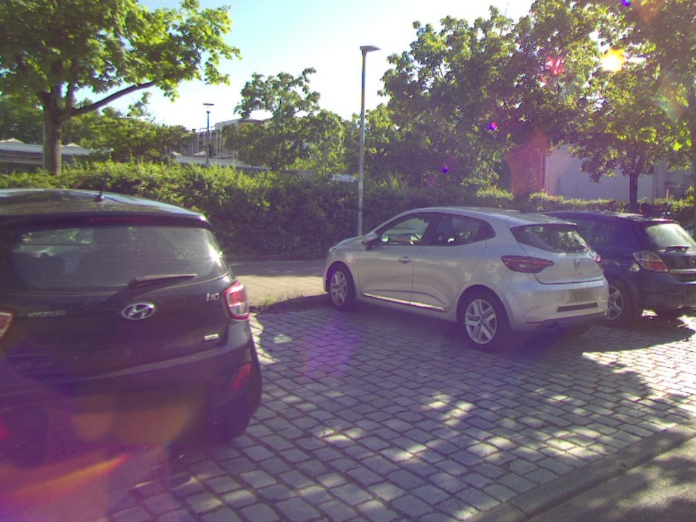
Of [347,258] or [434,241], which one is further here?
[347,258]

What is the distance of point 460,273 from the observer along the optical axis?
6.82 m

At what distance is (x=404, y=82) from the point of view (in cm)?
1945

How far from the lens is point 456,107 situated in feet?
66.0

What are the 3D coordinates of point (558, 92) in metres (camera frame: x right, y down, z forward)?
(6.38, -4.88, 18.49)

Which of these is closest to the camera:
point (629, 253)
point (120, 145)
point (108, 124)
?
point (629, 253)

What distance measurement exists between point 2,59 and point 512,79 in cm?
1286

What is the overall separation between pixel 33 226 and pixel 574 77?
1568 cm

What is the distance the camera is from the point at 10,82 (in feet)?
37.6

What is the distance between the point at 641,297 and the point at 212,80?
992 cm

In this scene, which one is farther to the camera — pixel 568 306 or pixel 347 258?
pixel 347 258

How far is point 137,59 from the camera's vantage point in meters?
11.9

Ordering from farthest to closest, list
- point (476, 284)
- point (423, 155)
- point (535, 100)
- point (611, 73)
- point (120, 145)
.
point (423, 155), point (120, 145), point (535, 100), point (611, 73), point (476, 284)

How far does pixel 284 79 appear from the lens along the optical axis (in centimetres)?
3370

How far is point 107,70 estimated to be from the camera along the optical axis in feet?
41.0

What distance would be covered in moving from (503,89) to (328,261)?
1221 centimetres

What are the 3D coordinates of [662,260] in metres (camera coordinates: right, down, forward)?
(3.91, 0.00, 7.66)

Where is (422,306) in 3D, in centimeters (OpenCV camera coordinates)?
(87, 51, 736)

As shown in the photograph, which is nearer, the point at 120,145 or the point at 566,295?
the point at 566,295

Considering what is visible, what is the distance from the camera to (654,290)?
768 centimetres

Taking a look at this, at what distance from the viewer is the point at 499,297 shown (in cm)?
640

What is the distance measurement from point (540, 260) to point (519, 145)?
1629 cm

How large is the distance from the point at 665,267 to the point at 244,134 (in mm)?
27108
